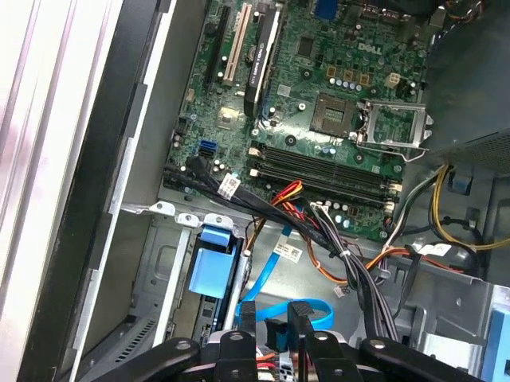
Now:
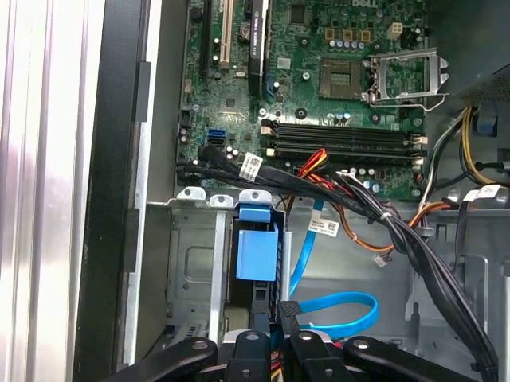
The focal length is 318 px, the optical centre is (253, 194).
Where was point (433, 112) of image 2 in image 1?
[413, 163]
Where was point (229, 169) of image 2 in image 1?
[210, 184]
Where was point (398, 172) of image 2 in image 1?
[371, 212]
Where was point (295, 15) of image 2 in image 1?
[303, 47]
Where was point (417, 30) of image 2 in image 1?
[413, 84]
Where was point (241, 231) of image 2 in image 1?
[200, 250]
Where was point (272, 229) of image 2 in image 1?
[230, 252]
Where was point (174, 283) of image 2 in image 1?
[143, 277]
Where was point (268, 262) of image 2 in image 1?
[220, 281]
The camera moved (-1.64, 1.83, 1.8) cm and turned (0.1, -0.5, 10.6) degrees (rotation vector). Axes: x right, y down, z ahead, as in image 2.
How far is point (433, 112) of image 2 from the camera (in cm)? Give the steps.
Match in image 1: (413, 163)
Lens distortion: small
Corrected for the turn = (413, 163) rotated by (-0.1, 0.5, -10.6) degrees = (408, 134)
Parallax in x = 408 - 433 = -25 px
Pixels from centre = 408 - 253 = 155 px
Depth = (focal length × move right - pixels from centre × move ahead) / parallax = (318 × (-1.64) - 155 × 1.8) / (-25) = (-521.52 - 279) / (-25) = -800.52 / (-25) = 32.0 cm
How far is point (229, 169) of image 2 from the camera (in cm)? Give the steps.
Match in image 1: (210, 184)
Lens distortion: small
Corrected for the turn = (210, 184) rotated by (-0.1, 0.5, -10.6) degrees = (212, 192)
Parallax in y = 192 - 169 = 23 px
Pixels from centre = 192 - 194 = -2 px
Depth = (focal length × move down - pixels from centre × move ahead) / parallax = (318 × 1.83 - (-2) × 1.8) / 23 = (581.94 - (-3.6)) / 23 = 585.54 / 23 = 25.5 cm
